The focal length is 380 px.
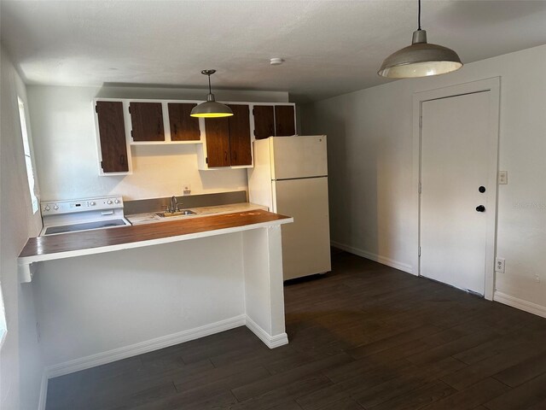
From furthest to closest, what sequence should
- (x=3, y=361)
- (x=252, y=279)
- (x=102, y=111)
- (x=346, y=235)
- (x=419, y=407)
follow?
(x=346, y=235) > (x=102, y=111) > (x=252, y=279) > (x=419, y=407) > (x=3, y=361)

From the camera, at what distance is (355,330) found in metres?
3.15

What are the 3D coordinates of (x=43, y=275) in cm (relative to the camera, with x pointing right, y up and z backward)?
(-155, -47, -256)

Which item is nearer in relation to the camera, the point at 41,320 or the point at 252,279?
the point at 41,320

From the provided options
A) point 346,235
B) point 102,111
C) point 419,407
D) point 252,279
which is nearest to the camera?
point 419,407

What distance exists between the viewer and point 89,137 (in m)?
3.95

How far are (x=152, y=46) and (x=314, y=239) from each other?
270cm

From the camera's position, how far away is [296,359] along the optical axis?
2762 mm

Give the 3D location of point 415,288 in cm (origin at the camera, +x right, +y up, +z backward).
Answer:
(150, -88, -401)

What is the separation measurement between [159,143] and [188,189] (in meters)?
0.66

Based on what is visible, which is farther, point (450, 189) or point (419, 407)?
point (450, 189)

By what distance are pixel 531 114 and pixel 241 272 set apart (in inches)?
108

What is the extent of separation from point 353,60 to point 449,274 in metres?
2.42

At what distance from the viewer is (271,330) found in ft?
9.62

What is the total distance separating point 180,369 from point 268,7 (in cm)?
239

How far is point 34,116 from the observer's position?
3.71 metres

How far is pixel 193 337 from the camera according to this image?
10.2ft

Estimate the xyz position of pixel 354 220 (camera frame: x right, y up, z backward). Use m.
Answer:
(1.14, -0.22, -5.30)

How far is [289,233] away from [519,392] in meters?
2.52

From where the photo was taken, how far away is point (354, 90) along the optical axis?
4914mm

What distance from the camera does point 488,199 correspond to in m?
3.52

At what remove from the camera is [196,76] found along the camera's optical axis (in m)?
3.65
